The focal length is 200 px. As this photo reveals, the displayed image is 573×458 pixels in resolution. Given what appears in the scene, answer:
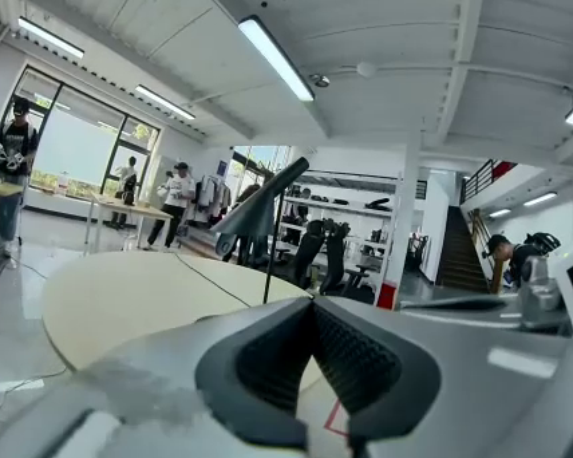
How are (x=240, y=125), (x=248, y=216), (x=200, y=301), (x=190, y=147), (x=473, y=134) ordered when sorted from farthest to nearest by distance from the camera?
1. (x=190, y=147)
2. (x=240, y=125)
3. (x=473, y=134)
4. (x=200, y=301)
5. (x=248, y=216)

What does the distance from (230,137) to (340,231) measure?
2861 mm

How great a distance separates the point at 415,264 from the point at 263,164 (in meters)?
4.25

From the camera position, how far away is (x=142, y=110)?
2.81 meters

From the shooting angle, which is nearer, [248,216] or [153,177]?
[248,216]

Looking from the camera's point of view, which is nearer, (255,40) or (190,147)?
(255,40)

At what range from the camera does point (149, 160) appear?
3442mm

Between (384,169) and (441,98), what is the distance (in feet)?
9.43

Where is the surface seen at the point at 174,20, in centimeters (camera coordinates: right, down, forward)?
(-105.3, -177.1, 109.2)

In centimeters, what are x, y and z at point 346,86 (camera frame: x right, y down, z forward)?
(60.0, -143.8, 167.1)

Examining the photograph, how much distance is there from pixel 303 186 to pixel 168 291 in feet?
8.20

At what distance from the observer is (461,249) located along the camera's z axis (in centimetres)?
373.6

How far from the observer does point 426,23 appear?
0.73 m

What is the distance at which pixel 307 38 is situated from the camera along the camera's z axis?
1169mm

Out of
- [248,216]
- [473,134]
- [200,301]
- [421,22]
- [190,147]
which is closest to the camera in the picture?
[248,216]

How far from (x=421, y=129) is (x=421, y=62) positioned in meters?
1.15

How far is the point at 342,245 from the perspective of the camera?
6.182 feet

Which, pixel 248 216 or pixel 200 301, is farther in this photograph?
pixel 200 301

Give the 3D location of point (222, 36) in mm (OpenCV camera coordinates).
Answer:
(-617, -1686, 1282)

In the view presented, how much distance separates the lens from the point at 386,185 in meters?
2.05

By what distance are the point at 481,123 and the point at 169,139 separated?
486.6 centimetres

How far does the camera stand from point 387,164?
4144 millimetres

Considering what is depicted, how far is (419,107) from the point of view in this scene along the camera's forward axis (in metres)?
1.65
